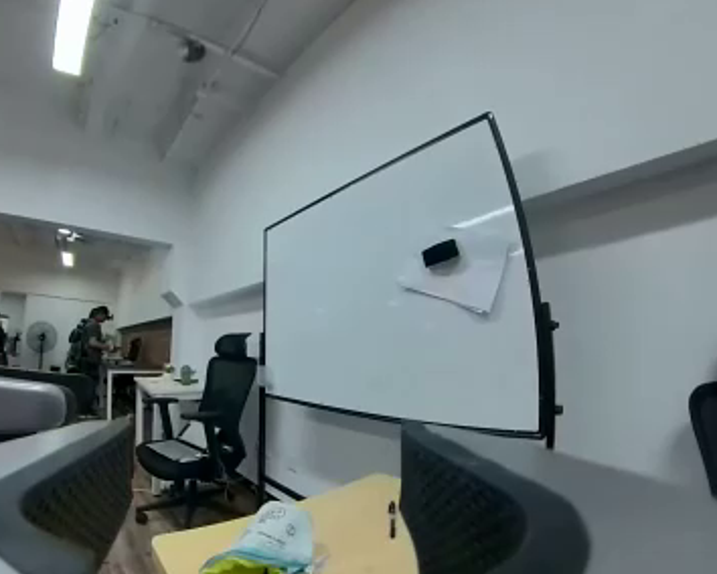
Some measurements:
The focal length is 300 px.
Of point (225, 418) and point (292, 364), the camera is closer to point (292, 364).
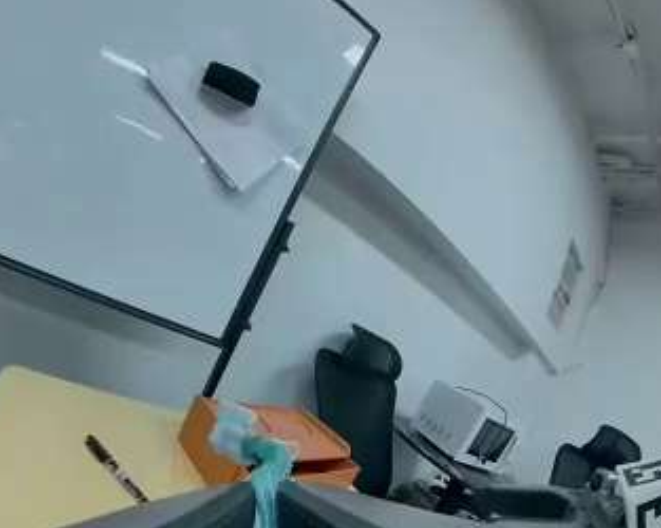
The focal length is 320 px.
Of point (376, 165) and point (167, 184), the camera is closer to point (167, 184).
